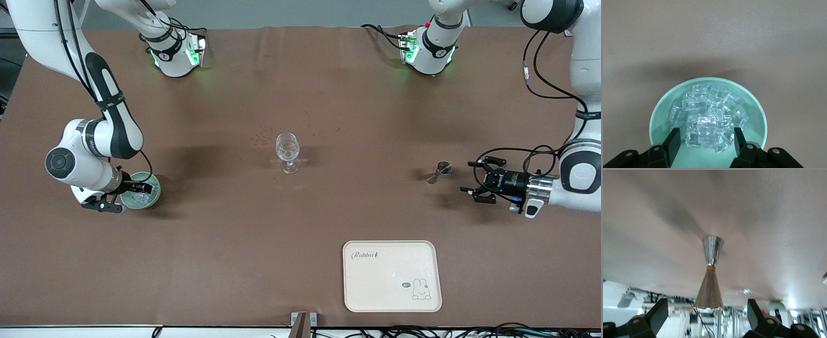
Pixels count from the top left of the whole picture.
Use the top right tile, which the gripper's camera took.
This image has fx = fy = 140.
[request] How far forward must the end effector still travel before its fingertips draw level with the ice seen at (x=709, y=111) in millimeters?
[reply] I'd say 16mm.
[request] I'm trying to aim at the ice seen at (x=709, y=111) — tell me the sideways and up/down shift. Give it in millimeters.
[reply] 3mm to the right and 22mm up to line up with the ice seen at (x=709, y=111).
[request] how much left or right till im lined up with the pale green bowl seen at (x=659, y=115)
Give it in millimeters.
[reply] My estimate is 55mm to the left.
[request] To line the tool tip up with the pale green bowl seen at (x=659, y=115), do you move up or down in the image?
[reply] Up, as the camera sees it.
